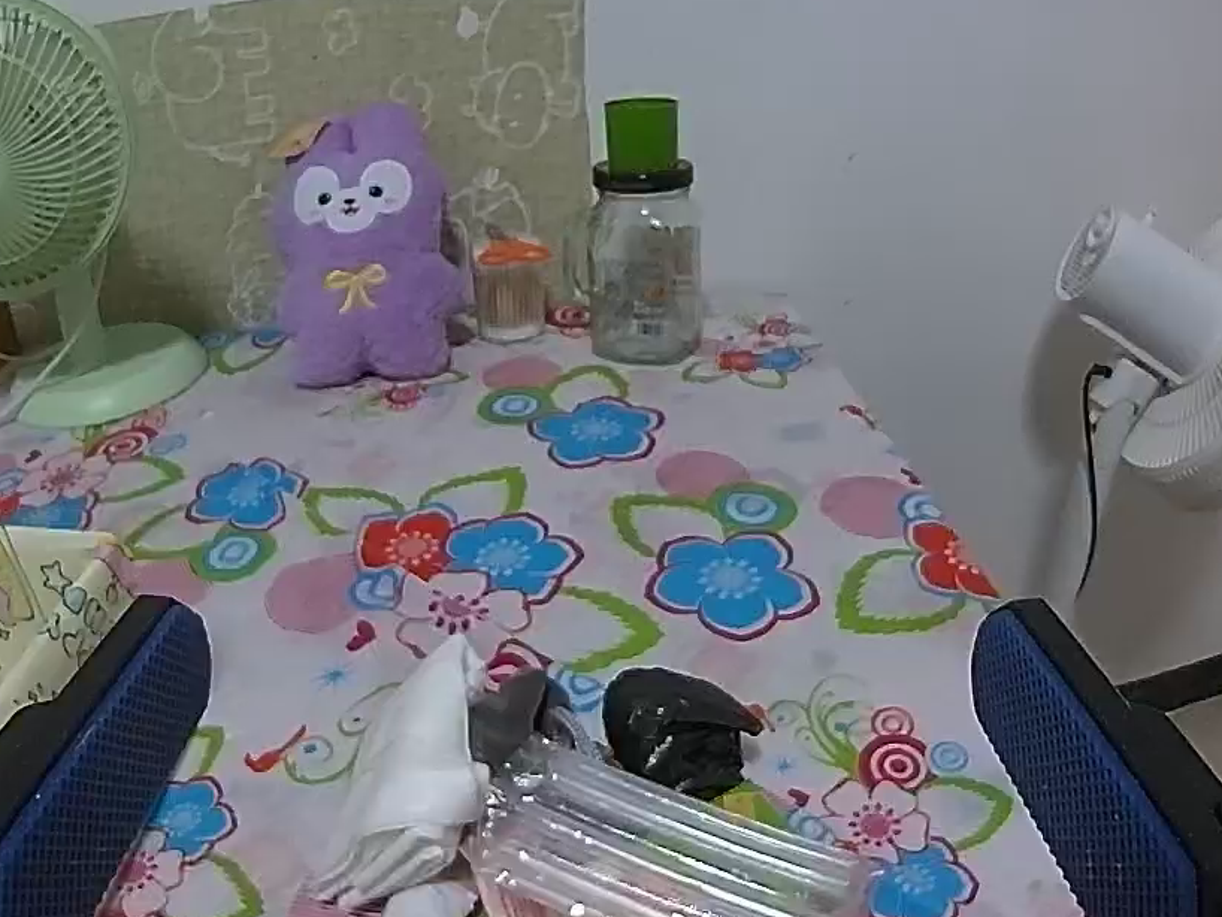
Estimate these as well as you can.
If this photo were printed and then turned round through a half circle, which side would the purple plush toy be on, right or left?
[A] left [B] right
B
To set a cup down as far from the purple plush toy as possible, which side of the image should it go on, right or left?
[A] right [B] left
A
